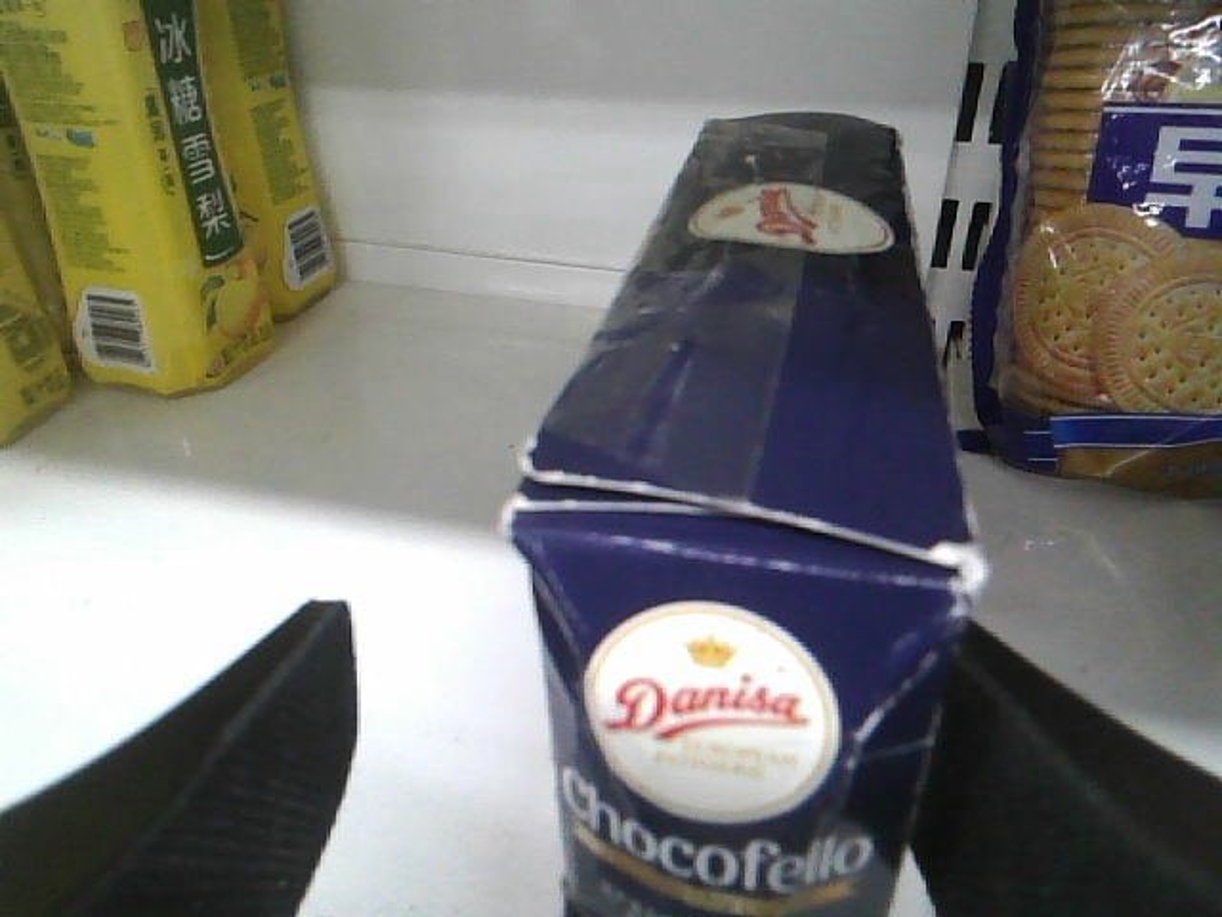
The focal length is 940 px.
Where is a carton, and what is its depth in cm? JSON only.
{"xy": [736, 516], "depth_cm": 8.3}
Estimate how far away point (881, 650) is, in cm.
7.9
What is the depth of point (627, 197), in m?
0.397
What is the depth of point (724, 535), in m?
0.081
